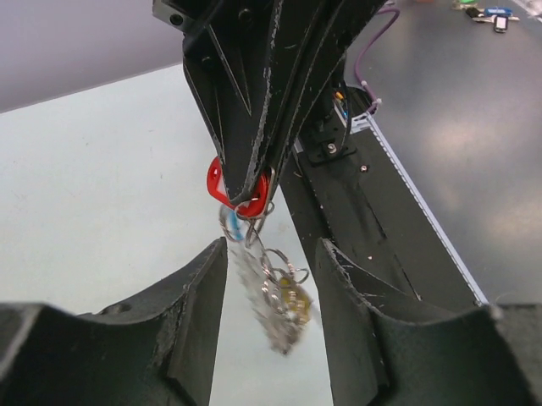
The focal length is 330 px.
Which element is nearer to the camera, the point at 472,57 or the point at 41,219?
the point at 41,219

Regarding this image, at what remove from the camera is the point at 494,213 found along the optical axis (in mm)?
405

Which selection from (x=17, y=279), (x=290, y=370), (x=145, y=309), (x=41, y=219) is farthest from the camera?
(x=41, y=219)

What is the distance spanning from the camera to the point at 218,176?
6.26 inches

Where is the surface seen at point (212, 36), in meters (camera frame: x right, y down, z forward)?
(-0.028, -0.076, 0.147)

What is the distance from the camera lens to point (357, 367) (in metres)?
0.076

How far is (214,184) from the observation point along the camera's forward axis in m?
0.161

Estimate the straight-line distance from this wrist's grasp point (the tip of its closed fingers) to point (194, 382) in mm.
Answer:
71

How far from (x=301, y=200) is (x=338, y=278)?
363 mm

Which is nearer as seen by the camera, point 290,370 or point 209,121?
point 209,121

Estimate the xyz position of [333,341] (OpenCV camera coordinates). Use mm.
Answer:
(19, 44, 106)

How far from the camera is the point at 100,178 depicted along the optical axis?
516 mm

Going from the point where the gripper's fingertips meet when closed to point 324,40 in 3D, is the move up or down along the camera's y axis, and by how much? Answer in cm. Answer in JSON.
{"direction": "up", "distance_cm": 8.6}

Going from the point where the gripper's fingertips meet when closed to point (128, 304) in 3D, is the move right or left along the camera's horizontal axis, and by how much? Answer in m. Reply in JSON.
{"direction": "left", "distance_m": 0.032}

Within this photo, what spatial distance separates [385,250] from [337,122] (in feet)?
0.709

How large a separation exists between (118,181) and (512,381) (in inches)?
21.47

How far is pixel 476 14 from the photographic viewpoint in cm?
61.9

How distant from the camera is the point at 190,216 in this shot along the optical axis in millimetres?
457

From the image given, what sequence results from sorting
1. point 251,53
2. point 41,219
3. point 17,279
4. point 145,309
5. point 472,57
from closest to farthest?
point 145,309 < point 251,53 < point 17,279 < point 41,219 < point 472,57

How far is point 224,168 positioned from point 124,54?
26.25 inches

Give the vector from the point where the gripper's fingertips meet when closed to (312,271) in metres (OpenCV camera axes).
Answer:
(0.047, 0.062, 0.247)

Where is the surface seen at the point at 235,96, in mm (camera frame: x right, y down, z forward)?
(-18, -49, 148)

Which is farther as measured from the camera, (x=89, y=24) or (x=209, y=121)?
(x=89, y=24)

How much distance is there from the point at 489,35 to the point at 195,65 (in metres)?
0.646

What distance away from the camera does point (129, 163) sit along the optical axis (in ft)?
1.719

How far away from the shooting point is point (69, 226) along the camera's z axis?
1.545 ft

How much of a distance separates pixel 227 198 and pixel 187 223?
310 mm
